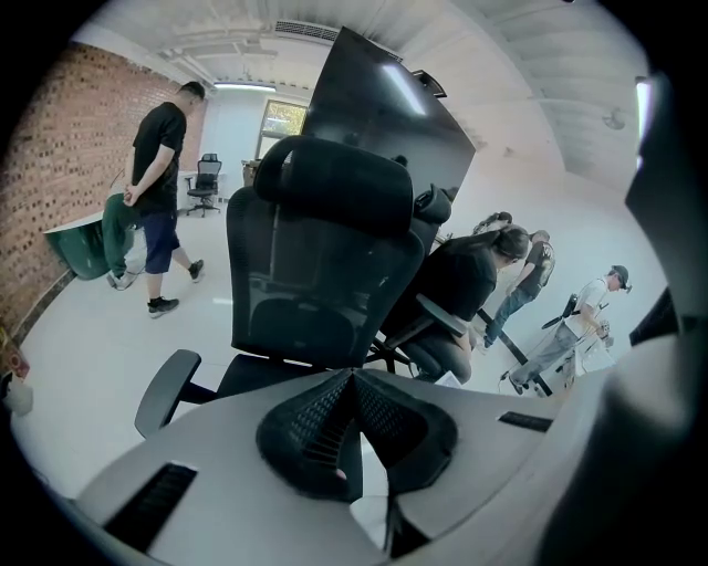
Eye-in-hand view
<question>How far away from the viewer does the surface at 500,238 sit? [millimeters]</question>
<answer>Roughly 608mm.</answer>
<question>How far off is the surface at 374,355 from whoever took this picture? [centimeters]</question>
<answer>Roughly 111.1cm from the viewpoint.</answer>
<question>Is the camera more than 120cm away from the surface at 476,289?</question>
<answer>no</answer>
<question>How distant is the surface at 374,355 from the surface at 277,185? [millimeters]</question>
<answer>Somewhere around 1150mm.</answer>
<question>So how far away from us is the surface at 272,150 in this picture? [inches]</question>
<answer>I'd say 6.8in.</answer>
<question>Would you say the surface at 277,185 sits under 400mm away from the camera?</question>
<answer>yes</answer>
